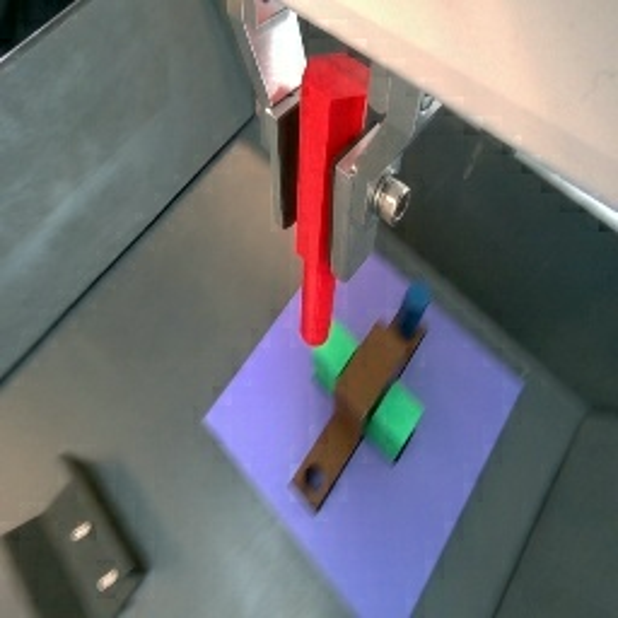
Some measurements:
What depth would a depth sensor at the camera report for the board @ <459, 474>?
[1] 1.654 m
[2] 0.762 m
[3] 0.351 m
[3]
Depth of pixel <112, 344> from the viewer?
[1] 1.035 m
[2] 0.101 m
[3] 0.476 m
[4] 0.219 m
[3]
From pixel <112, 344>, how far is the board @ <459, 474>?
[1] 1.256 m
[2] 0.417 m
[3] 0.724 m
[2]
